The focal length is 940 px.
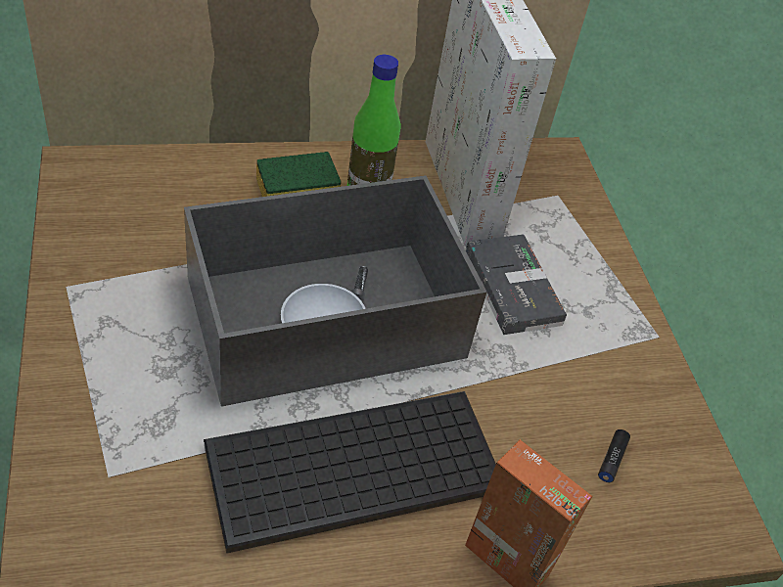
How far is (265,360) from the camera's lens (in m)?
1.009

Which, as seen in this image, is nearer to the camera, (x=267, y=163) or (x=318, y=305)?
(x=318, y=305)

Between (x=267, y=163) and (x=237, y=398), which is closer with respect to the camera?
(x=237, y=398)

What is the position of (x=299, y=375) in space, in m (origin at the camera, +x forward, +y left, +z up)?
(1.049, 0.103, -0.091)

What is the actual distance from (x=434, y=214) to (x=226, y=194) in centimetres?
30.9

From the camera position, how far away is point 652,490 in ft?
3.420

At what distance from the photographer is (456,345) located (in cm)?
110.8

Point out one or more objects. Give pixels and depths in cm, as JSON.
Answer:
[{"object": "bolt", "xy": [360, 283], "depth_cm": 117.4}, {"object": "sponge", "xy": [296, 173], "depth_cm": 127.1}]

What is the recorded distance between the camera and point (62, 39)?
1.319 metres

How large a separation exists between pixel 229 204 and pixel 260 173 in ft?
0.606

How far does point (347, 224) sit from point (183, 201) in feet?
0.792

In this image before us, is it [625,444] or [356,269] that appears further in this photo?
[356,269]

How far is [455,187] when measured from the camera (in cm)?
128.3

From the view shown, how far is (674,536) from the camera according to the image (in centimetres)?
100.7

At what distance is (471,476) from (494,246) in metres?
0.355

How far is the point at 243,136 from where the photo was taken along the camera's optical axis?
4.928 ft

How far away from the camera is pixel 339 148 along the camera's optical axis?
1.374 meters

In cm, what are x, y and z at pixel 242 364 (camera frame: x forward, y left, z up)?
(100.1, 15.9, -7.6)
